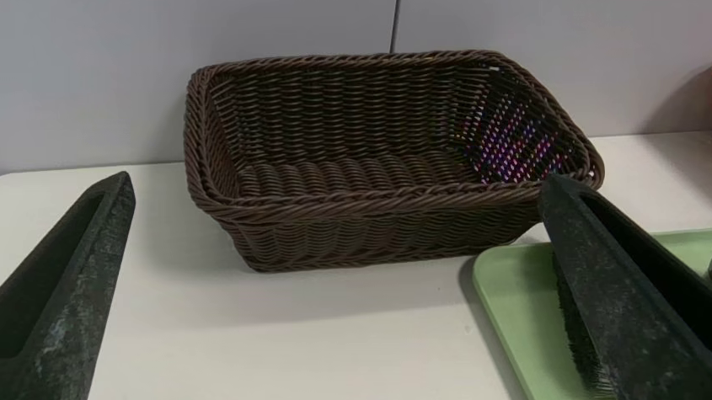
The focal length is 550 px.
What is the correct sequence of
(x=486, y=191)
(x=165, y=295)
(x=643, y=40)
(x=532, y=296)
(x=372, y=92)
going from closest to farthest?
(x=486, y=191) → (x=165, y=295) → (x=532, y=296) → (x=372, y=92) → (x=643, y=40)

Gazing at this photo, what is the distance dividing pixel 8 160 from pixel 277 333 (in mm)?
327

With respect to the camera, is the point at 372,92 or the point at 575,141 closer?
the point at 575,141

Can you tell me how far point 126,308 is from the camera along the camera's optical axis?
390 millimetres

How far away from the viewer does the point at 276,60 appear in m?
0.48

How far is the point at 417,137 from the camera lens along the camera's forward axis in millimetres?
555

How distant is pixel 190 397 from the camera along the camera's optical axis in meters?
0.34

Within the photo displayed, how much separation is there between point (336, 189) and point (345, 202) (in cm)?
15.3

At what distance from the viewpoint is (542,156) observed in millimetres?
464

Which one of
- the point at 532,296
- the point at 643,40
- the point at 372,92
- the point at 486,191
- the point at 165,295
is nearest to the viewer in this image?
the point at 486,191

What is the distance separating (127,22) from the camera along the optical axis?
1.423ft

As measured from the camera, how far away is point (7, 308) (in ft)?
0.24

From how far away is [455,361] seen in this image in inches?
15.17

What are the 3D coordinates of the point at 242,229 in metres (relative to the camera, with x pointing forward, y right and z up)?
(0.361, -0.077, -0.020)

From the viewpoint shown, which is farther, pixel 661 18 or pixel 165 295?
pixel 661 18

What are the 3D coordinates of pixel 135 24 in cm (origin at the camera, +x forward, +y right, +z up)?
(43.6, -18.5, 14.8)

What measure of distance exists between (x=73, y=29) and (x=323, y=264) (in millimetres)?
285

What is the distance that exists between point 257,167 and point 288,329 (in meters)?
0.18

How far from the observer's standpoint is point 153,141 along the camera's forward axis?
0.51 meters

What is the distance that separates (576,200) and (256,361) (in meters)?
0.30

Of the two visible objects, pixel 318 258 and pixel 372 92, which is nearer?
pixel 318 258

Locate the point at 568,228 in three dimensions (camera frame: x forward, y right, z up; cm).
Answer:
(11.4, 4.2, -0.6)

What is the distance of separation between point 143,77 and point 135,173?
0.326 feet
